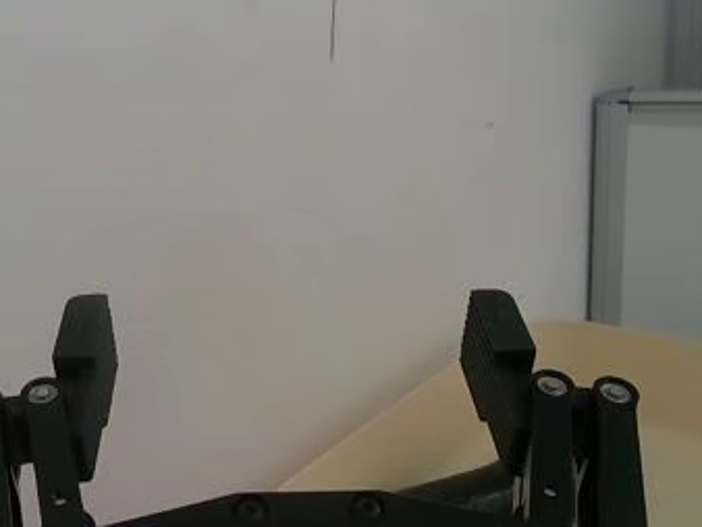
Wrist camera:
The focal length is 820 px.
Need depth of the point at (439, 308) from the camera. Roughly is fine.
approximately 679mm
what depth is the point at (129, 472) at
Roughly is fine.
approximately 419mm
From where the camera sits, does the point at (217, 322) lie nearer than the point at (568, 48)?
yes
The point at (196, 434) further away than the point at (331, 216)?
no
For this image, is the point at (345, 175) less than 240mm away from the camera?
no
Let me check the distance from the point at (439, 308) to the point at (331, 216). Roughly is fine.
approximately 168mm
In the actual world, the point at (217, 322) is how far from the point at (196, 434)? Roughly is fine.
approximately 65mm
